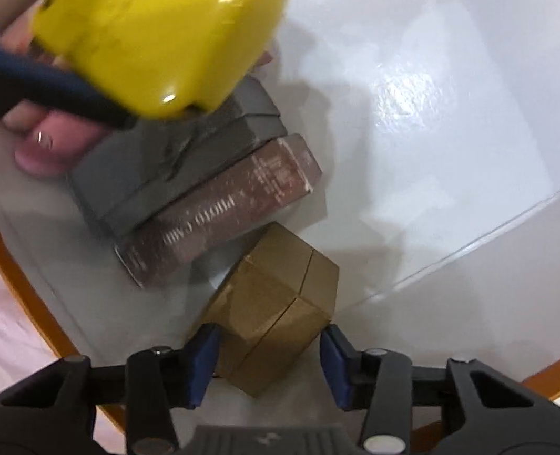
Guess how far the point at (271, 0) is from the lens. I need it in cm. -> 6.8 centimetres or so.
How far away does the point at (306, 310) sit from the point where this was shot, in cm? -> I'd say 12.2 centimetres.
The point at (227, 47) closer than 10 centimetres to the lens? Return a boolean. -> true
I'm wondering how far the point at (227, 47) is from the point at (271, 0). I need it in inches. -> The distance is about 0.5 inches.
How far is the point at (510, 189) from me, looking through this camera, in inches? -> 5.8 inches from the camera.
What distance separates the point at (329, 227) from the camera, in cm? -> That's 17.3 centimetres.
